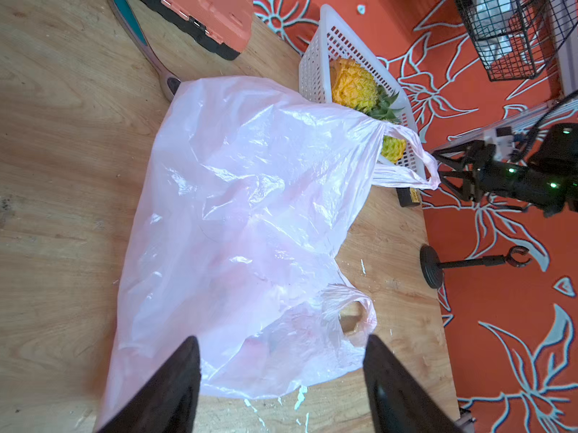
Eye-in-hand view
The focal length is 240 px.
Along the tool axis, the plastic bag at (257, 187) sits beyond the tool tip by 0.207 metres.
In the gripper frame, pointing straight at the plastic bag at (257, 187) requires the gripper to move down.
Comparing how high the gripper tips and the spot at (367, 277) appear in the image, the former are lower.
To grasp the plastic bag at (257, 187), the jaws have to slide left.
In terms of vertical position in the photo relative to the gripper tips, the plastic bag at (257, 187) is further up.
